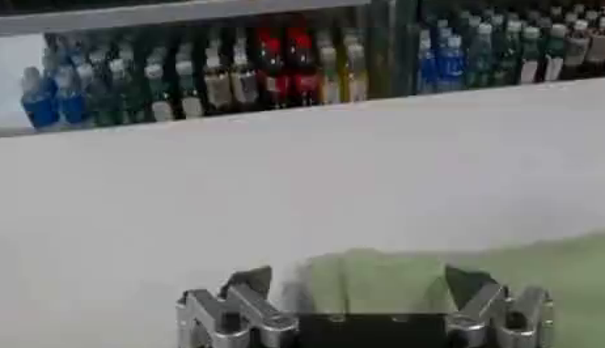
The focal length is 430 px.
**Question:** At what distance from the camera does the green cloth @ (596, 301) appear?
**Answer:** 207 mm

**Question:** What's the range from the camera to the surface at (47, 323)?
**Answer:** 231 mm

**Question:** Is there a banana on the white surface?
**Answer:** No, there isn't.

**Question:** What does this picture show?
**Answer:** A robot gripper is over a white surface with a light green fabric item on it, and rows of bottled drinks stand on shelves in the background.

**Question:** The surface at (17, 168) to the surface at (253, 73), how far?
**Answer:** 794 mm

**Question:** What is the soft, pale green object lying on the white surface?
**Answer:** It is a piece of cloth.

